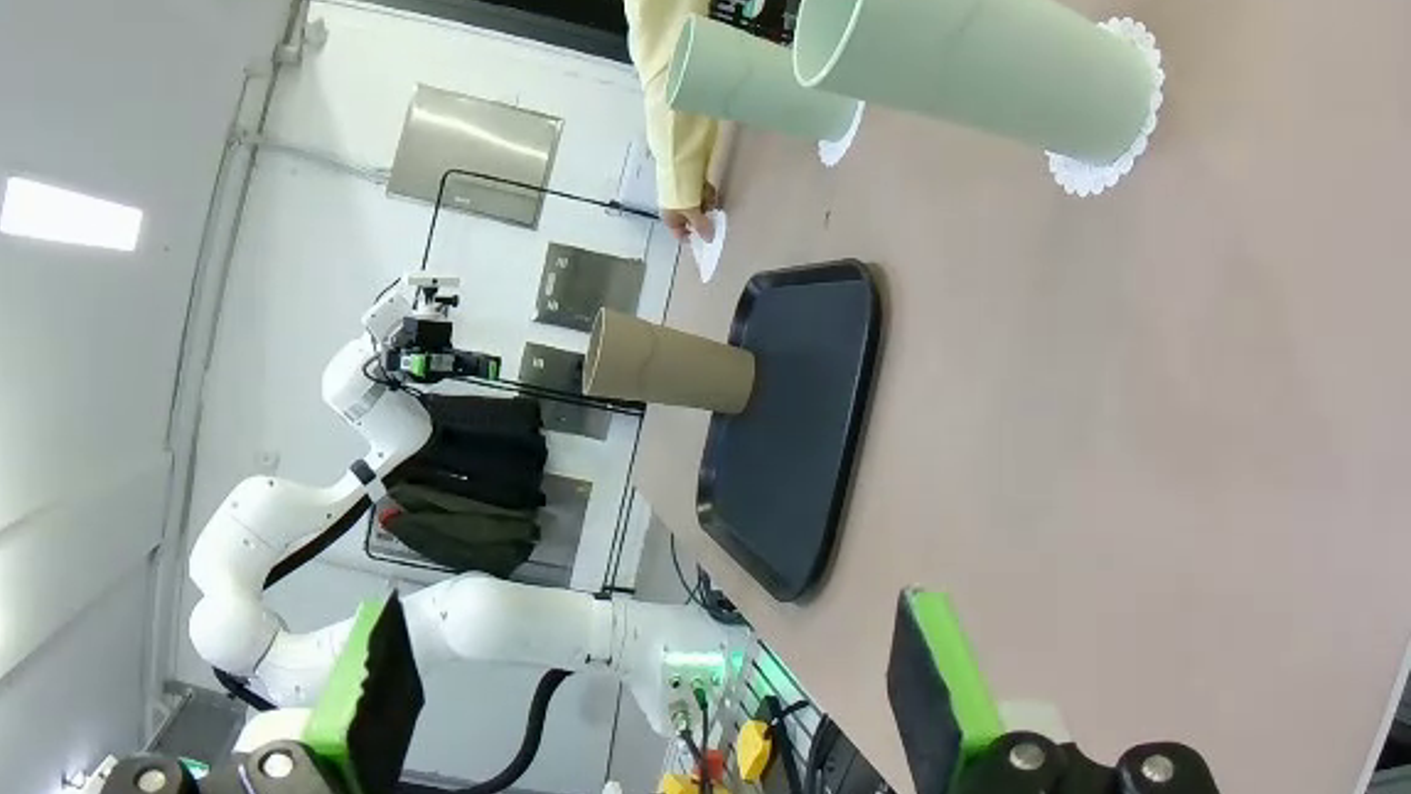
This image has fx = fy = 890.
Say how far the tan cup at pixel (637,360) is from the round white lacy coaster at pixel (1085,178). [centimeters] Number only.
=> 48.8
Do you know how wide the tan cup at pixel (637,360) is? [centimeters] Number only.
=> 7.1
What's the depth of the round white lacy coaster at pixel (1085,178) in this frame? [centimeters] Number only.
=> 40.7
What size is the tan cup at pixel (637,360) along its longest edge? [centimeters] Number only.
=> 16.2
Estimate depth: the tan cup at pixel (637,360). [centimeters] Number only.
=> 83.0
